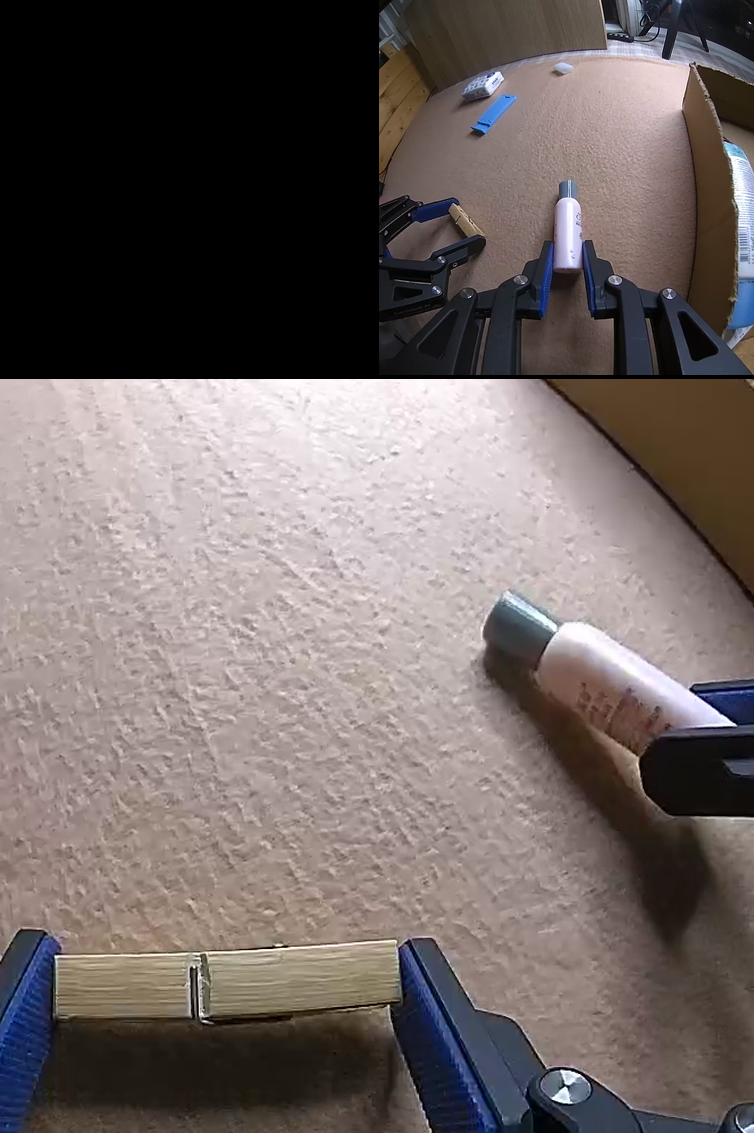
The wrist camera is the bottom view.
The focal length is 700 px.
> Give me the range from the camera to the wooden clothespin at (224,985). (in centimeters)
Close to 10.7 centimeters.
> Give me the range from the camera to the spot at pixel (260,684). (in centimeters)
Close to 15.3 centimeters.
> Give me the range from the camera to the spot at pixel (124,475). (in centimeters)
Close to 17.4 centimeters.
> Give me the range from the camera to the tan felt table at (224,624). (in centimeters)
Close to 15.8 centimeters.
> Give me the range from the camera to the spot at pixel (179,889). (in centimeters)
Close to 12.8 centimeters.
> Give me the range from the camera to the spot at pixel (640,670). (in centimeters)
Close to 15.3 centimeters.
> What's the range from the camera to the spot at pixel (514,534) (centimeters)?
Looks like 19.9 centimeters.
